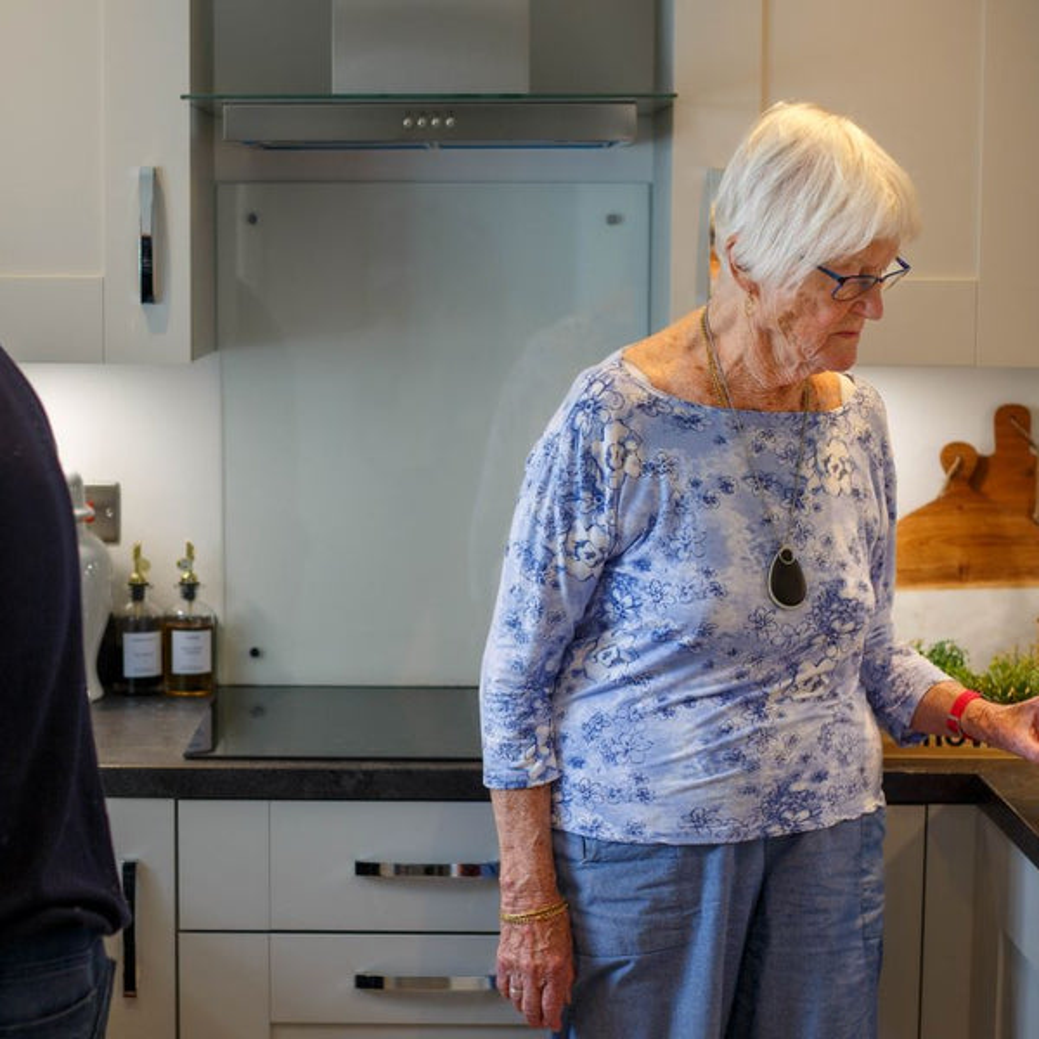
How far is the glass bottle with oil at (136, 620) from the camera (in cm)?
277.3
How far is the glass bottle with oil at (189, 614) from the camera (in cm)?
277.7
